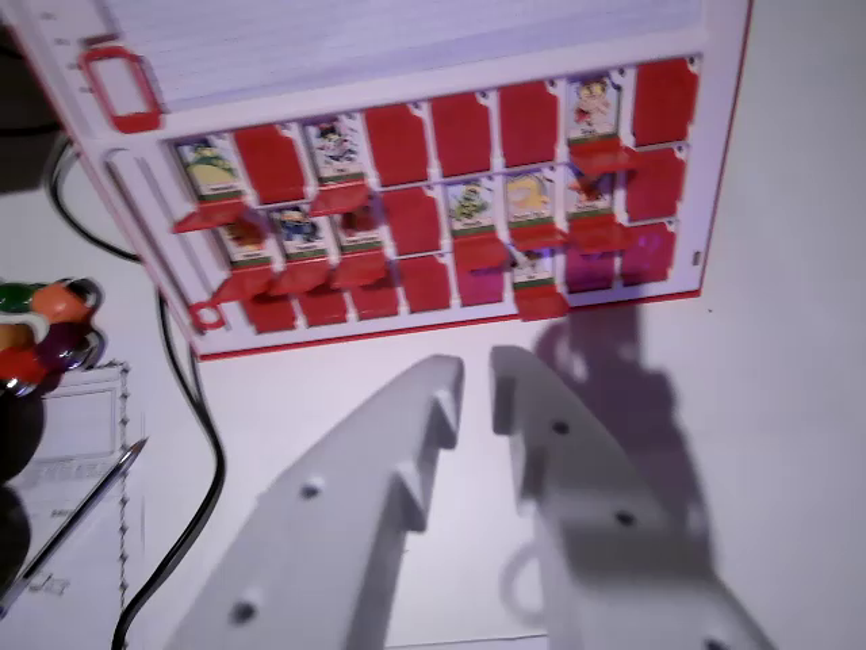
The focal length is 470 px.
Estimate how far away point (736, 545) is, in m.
0.26
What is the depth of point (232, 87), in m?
0.21
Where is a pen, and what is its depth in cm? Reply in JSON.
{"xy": [127, 459], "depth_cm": 29.0}
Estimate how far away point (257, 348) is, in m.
0.29
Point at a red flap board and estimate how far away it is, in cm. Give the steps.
Position in the image: (395, 129)
Opposite edges: (391, 106), (403, 184)
Size in the image = √((403 − 391)² + (184 − 106)²) = 79 px
Actual size ≈ 3.6 cm
Distance from the camera = focal length × actual size / size in the image = 470 × 3.6 / 79 = 21.4 cm
